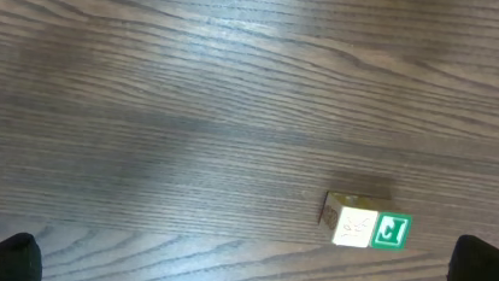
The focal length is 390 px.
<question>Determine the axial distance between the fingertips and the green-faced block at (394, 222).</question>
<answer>Approx. 6.4 in.</answer>
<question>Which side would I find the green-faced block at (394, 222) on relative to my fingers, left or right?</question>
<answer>Right.</answer>
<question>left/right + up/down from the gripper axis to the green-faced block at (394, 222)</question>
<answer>Right 4.7 in, down 5.1 in.</answer>
